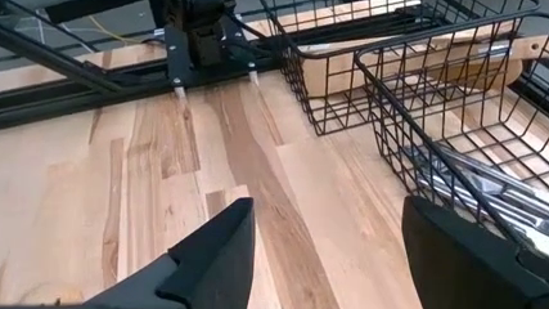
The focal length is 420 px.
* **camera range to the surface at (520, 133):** 456 mm
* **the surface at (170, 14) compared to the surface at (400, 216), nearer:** the surface at (400, 216)
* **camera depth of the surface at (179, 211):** 430 mm
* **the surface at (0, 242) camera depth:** 427 mm
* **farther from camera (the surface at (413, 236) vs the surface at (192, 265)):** the surface at (413, 236)
